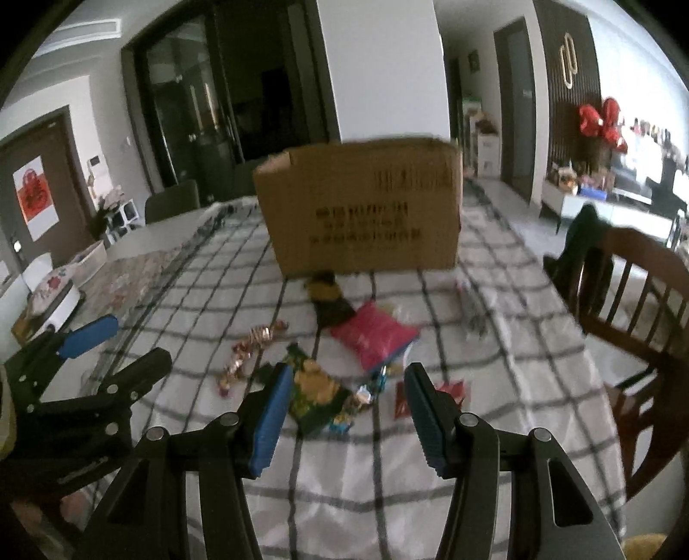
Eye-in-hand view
- 3D distance between the pink bag seen at [375, 336] and the green packet seen at [315, 392]: 7.0 cm
- lens-to-green packet seen at [315, 392] distance: 20.2 cm
- range to the pink bag seen at [375, 336]: 22.6 cm
- measured depth of pixel [206, 369]: 24.5 cm
- nearer the camera, pixel [572, 290] or pixel [381, 122]: pixel [572, 290]
- the dark yellow packet seen at [327, 297] observed depth: 28.4 cm
- the dark yellow packet seen at [327, 297] ↔ pixel [206, 369] distance: 15.4 cm
